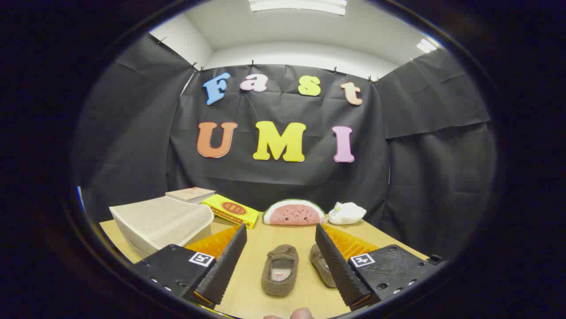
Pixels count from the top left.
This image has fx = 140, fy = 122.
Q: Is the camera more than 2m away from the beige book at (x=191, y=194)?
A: no
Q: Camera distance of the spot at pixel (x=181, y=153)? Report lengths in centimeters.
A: 89.2cm
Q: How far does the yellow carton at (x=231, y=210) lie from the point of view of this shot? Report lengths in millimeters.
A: 583mm
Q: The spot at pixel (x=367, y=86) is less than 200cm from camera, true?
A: yes
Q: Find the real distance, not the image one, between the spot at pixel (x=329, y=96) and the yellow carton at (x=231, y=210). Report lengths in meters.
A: 1.166m
